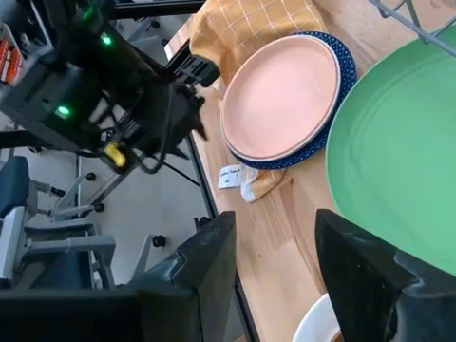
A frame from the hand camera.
Question: Please report the distance between the lens and the point at (120, 14). Report lengths in meters. Just the number.
Answer: 0.568

Question: Please report the distance between the lens and the blue-rimmed plate @ (343, 84). Report lengths in meters. Just the number.
Answer: 0.373

Question: Please report the distance between the lens and the point at (27, 32). Report lengths in meters. Just the number.
Answer: 0.282

Question: Please report the distance between the lens and the point at (181, 120). Report lengths in meters. Just the number.
Answer: 0.332

